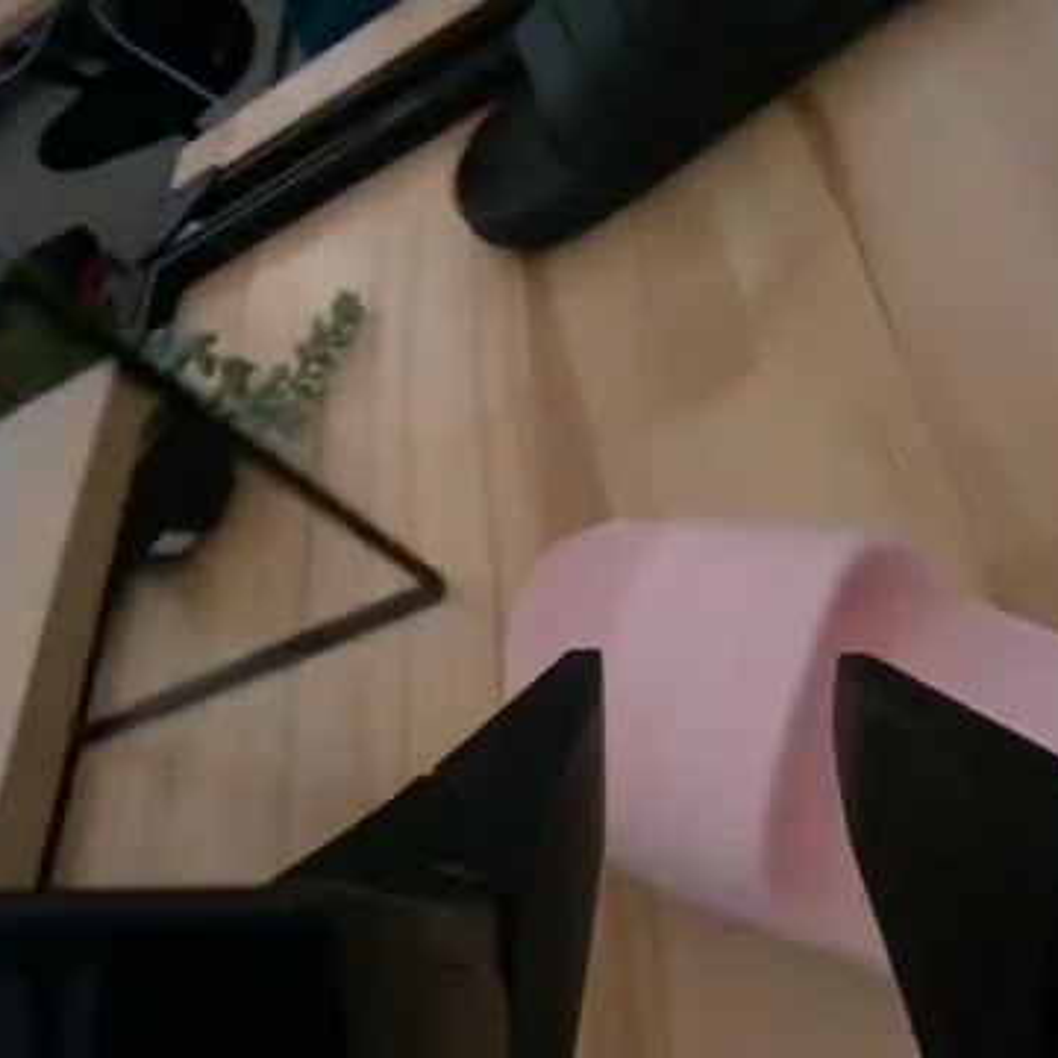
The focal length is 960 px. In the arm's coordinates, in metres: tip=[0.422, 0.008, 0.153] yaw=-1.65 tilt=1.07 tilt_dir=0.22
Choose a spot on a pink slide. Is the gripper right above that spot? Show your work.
Pink slide: pixel (724, 606)
Where the gripper would land: (999, 981)
Offset right in the picture ≈ -0.041 m
Offset up in the picture ≈ 0.084 m
Picture right, in the arm's axes = (cos(yaw), sin(yaw)) = (cos(-1.65), sin(-1.65)) = (-0.079, -0.997)
Picture up, in the arm's axes = (-sin(yaw), cos(yaw)) = (0.997, -0.079)
Move = offset right · picture right + offset up · picture up = -0.041 · (-0.079, -0.997) + 0.084 · (0.997, -0.079) = (0.087, 0.034) m
Target = tip + move = (0.422, 0.008) + (0.087, 0.034) = (0.509, 0.042) m
Distance to move = √(0.087² + 0.034²) = 0.093 m
Lined up (within 0.02 m)? 0.093 ≥ 0.02, so no
